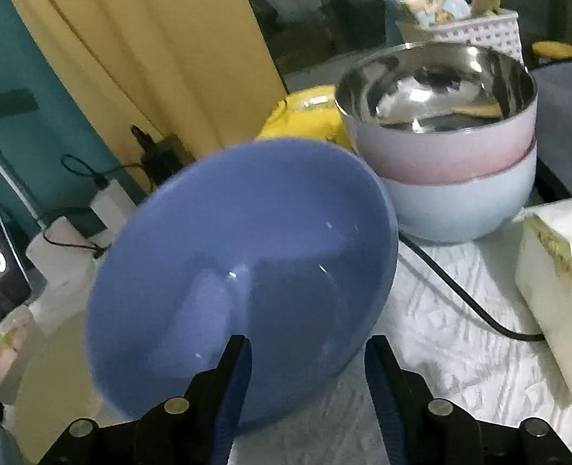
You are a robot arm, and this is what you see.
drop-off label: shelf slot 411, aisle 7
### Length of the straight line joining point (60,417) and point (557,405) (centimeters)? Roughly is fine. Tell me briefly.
Just about 36cm.

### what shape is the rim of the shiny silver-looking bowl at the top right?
round

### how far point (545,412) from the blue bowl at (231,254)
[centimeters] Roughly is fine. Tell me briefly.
My estimate is 20cm.

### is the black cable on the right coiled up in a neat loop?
no, it just runs loosely across the white surface.

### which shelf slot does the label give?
the label gives shelf slot 411.

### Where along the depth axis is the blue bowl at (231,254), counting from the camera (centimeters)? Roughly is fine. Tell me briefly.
Depth: 21cm.

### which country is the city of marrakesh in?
marrakesh is in morocco.

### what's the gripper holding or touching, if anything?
it looks like it's holding a blue bowl or cup, tilted on its side.

